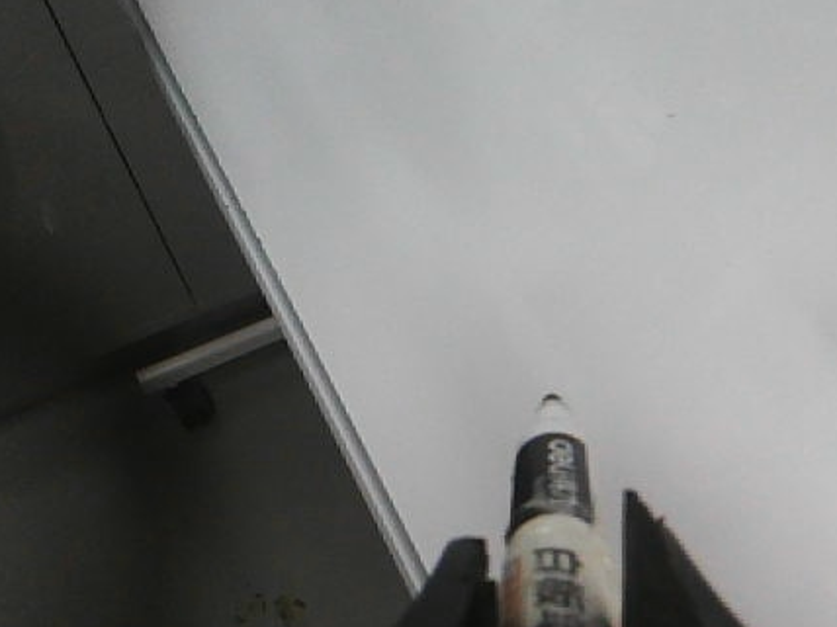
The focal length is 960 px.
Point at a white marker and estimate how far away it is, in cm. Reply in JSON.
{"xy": [556, 581], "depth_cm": 9.9}
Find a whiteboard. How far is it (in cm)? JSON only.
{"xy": [798, 186], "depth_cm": 31.1}
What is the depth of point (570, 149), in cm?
38.4
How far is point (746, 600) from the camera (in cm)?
33.8
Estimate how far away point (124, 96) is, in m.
0.923
